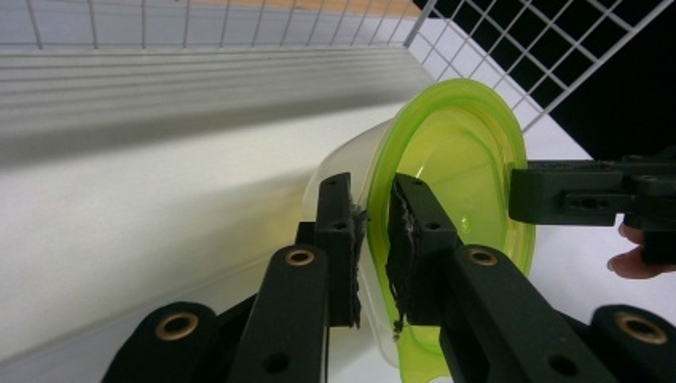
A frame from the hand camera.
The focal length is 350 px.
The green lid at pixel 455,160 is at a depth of 16.1 cm.
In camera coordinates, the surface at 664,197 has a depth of 12.9 cm.
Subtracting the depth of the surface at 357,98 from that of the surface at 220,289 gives -12.4 cm.
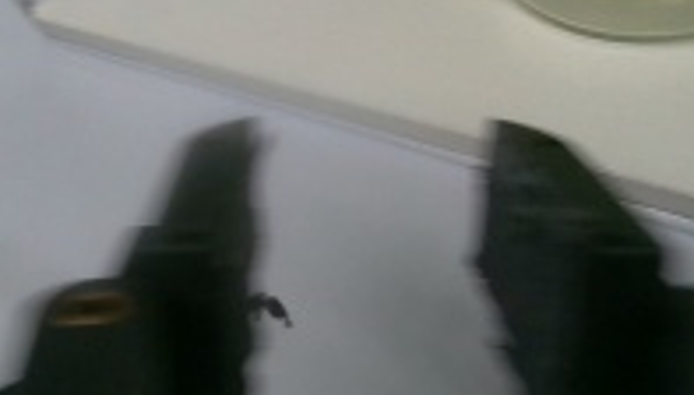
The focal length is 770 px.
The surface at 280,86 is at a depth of 21.0 cm.
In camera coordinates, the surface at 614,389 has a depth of 8.2 cm.
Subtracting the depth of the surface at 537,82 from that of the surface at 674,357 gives -11.4 cm.
